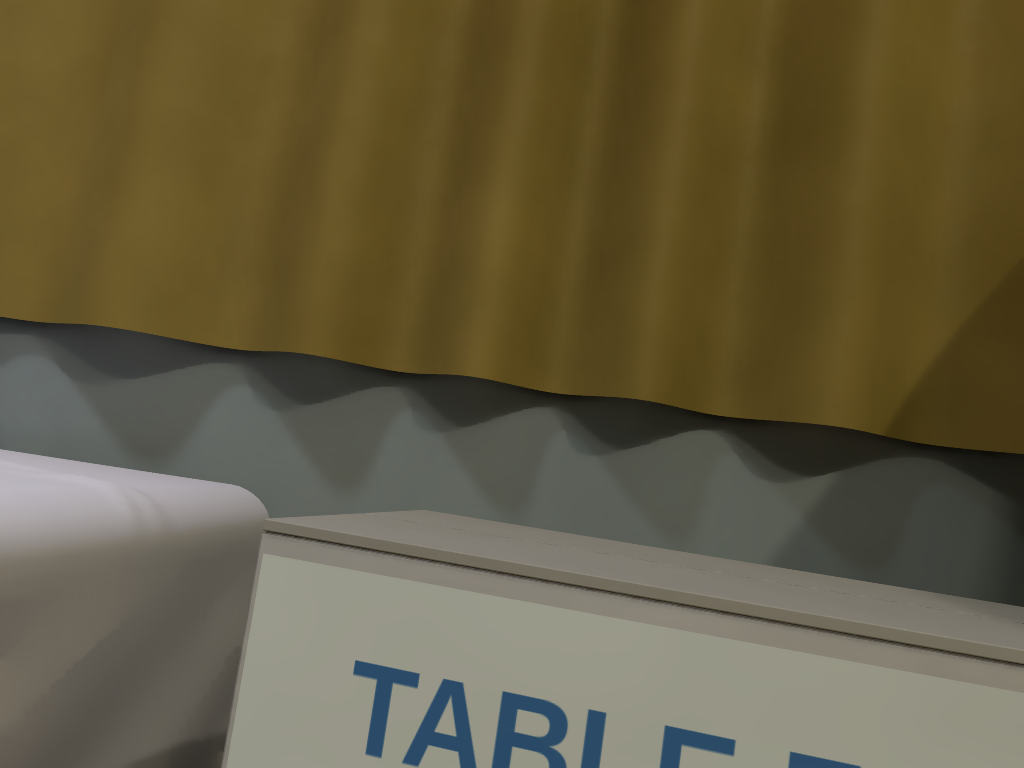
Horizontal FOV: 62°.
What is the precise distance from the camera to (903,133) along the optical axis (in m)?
0.63

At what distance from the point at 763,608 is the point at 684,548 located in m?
0.41

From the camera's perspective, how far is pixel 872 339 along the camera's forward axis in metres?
0.61

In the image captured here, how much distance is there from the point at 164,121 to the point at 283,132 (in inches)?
3.58

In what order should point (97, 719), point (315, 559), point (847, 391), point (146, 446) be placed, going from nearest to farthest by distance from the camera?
1. point (315, 559)
2. point (97, 719)
3. point (847, 391)
4. point (146, 446)

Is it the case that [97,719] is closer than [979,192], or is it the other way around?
[97,719]

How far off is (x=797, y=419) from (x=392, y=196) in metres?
0.35

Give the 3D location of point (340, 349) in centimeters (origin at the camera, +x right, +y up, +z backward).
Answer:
(-13.1, 2.6, -64.6)

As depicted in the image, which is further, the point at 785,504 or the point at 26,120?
the point at 26,120

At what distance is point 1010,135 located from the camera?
0.64 meters

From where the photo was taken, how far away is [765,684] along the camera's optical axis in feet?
0.80

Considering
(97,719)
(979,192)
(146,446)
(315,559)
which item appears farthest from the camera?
(146,446)

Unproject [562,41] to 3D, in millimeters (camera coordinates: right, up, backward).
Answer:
(40, 269, -664)

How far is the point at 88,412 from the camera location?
70.2 centimetres

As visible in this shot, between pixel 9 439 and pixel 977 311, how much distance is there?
0.78 m

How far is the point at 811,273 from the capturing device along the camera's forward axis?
0.62m

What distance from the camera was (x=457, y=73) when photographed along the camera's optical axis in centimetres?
69.3

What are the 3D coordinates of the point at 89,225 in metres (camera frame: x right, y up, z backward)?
(-0.340, 0.128, -0.681)

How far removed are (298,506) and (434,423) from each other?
0.13 metres

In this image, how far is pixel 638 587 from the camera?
0.841 ft

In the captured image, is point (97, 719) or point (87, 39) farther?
point (87, 39)

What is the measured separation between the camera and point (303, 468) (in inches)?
26.88

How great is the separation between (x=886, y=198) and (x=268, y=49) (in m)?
0.51
